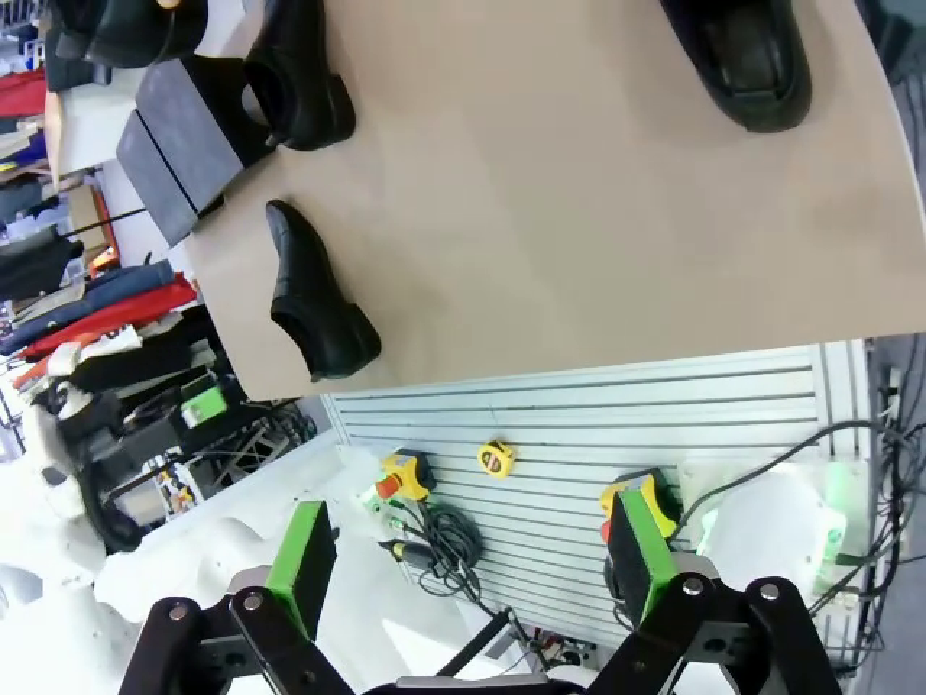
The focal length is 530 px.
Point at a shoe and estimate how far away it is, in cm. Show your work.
Location: (336, 336)
Endpoints: (271, 312), (333, 274)
Size in the image = sqrt((333 - 271)^2 + (312 - 274)^2) = 73 px
Real size: about 9.6 cm
Distance = focal length * real size / size in the image = 530 * 9.6 / 73 = 69.7 cm
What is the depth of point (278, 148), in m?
0.674
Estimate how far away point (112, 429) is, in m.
0.421
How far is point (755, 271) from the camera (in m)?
0.349
